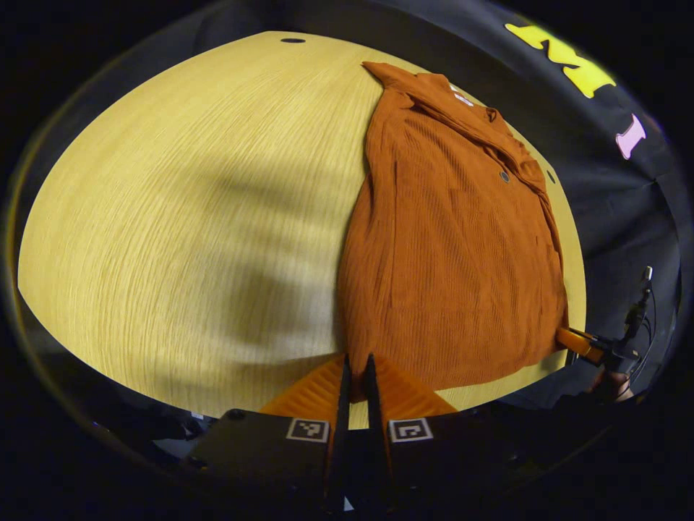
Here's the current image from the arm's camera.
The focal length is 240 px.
Locate an orange ribbed garment with one point. Format: JSON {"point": [450, 246]}
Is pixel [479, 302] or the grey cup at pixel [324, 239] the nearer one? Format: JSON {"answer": null}
Check whether the camera can see a wooden table. Format: JSON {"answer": true}
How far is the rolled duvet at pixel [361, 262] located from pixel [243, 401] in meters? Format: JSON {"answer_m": null}
